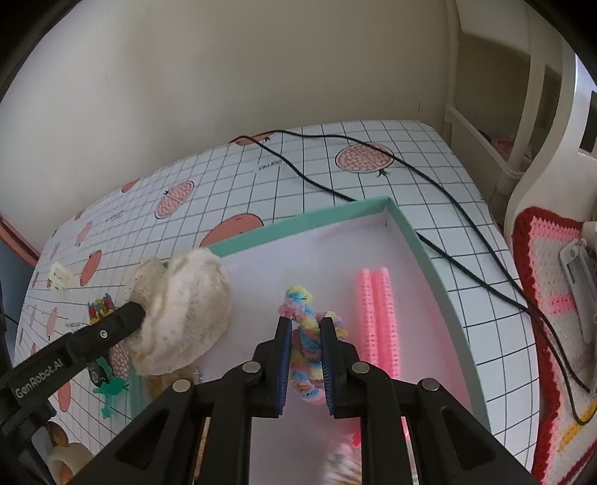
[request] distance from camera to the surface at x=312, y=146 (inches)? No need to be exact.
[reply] About 11 inches.
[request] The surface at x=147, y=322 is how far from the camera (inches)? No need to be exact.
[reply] About 5 inches.
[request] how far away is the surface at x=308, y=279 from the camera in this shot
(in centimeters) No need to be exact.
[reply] About 17 centimeters.
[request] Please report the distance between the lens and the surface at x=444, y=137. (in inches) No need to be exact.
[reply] About 13 inches.
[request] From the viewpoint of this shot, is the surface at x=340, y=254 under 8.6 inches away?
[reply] Yes.
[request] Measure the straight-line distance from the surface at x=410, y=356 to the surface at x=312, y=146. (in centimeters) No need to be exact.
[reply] About 26 centimeters.
